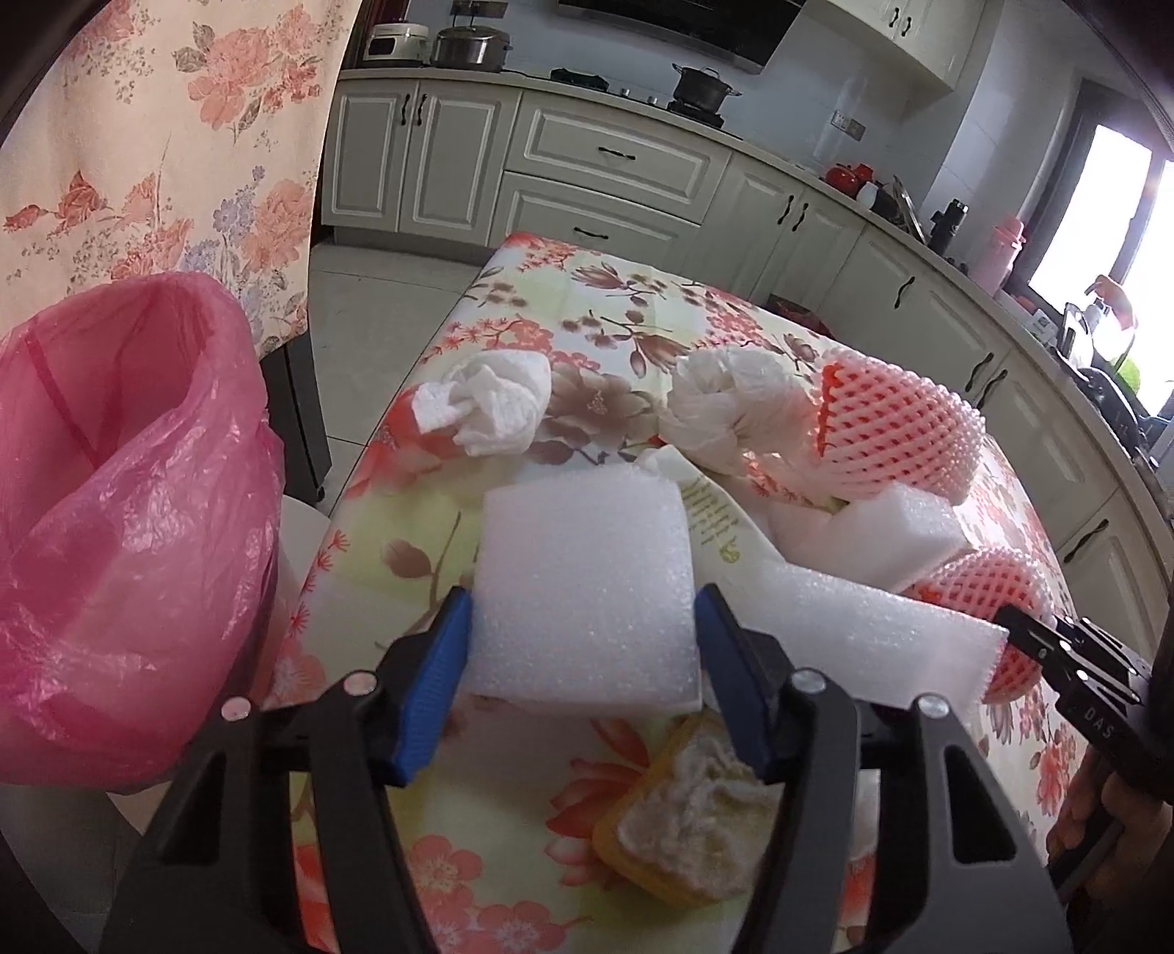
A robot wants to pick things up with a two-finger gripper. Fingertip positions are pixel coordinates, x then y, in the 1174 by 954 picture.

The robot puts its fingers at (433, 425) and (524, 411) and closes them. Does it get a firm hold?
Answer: No

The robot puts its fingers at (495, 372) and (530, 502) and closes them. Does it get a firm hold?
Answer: Yes

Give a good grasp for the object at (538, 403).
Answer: [[392, 442], [563, 418]]

